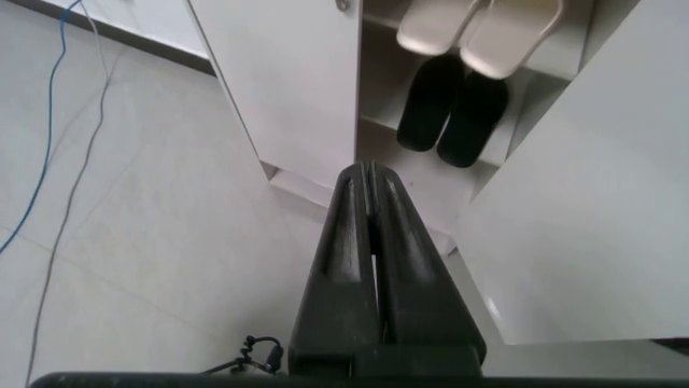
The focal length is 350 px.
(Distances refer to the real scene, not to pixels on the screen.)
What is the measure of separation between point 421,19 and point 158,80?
113.2 centimetres

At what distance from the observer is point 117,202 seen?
1106mm

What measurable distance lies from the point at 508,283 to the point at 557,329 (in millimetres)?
121

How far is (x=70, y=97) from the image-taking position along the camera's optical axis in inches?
49.91

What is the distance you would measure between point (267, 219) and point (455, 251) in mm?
561

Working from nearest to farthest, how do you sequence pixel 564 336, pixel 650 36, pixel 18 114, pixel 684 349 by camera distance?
1. pixel 650 36
2. pixel 564 336
3. pixel 684 349
4. pixel 18 114

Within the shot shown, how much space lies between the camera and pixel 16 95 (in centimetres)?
127.8

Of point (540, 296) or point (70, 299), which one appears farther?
point (70, 299)

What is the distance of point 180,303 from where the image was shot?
0.987m

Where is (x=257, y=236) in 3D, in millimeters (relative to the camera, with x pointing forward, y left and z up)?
(1053, 248, -132)

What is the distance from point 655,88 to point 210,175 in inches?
42.43

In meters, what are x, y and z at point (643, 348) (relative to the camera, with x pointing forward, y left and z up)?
(0.912, -0.794, -0.411)

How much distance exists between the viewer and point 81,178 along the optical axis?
1143 mm

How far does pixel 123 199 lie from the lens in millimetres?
1109

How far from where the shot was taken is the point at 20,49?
4.466 feet

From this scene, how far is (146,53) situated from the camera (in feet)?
4.361

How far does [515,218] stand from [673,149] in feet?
0.909

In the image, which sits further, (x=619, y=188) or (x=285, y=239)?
(x=285, y=239)

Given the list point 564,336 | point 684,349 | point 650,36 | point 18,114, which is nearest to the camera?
point 650,36

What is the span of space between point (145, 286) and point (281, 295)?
1.290ft

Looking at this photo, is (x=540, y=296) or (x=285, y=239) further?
(x=285, y=239)

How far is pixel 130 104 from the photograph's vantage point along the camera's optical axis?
1247 millimetres

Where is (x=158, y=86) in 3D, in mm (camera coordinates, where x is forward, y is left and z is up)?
(1269, 657, 380)
